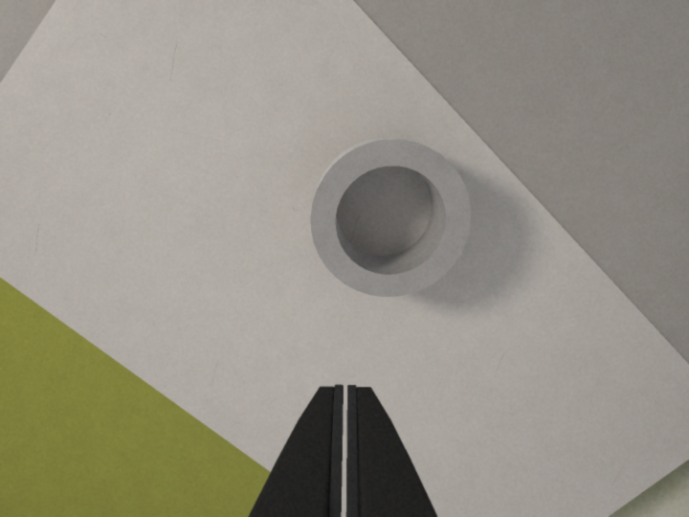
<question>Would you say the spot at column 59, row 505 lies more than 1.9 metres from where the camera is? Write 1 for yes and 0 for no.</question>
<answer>0</answer>
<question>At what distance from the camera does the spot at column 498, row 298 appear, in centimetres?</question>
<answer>36.1 centimetres from the camera.</answer>
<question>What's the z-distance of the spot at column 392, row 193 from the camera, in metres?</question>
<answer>Somewhere near 0.334 metres.</answer>
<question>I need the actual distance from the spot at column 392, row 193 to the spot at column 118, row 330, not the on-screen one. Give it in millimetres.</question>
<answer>Around 259 millimetres, point to point.</answer>
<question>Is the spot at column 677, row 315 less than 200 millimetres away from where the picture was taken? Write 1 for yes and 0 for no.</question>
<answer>0</answer>
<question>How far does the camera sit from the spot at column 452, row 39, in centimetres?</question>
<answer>It's 30.5 centimetres away.</answer>
